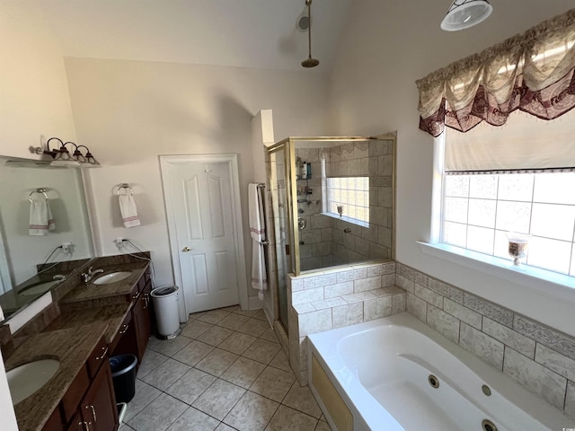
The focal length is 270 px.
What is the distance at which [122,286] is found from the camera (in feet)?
8.09

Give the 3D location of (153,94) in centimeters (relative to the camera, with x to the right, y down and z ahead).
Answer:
(-151, -136, 305)

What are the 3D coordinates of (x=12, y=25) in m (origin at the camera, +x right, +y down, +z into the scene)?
(-2.11, -1.45, 2.07)

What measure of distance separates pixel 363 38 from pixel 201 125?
1997 millimetres

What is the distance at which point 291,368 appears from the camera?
8.34ft

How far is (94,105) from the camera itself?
2900mm

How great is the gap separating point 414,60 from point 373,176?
1059mm

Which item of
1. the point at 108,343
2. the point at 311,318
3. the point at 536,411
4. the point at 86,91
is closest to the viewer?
the point at 536,411

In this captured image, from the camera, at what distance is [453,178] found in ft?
6.70

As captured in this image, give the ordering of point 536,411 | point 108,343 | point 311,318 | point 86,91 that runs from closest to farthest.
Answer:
1. point 536,411
2. point 108,343
3. point 311,318
4. point 86,91

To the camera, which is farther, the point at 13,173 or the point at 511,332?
the point at 13,173

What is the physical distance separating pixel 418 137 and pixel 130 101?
2.97m

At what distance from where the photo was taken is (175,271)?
11.1 ft

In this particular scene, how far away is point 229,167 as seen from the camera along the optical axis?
344 cm

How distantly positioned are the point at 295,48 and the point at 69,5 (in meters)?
2.18

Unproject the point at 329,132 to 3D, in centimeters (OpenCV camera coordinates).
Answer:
(56, -112, 364)

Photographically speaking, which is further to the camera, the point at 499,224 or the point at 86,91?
the point at 86,91

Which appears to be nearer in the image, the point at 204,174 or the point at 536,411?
the point at 536,411

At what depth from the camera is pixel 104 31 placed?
8.73 ft

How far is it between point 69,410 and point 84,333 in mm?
519

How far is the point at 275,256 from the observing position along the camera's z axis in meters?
3.06

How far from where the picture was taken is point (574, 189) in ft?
4.51

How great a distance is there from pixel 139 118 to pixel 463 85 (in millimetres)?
3088
